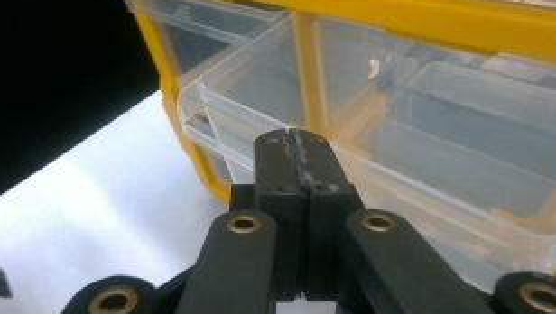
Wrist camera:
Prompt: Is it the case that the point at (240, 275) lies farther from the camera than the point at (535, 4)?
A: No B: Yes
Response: A

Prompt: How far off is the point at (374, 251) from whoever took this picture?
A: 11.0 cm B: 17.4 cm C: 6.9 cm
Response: C

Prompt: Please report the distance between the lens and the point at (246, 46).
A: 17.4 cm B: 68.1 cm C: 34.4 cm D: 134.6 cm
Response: A

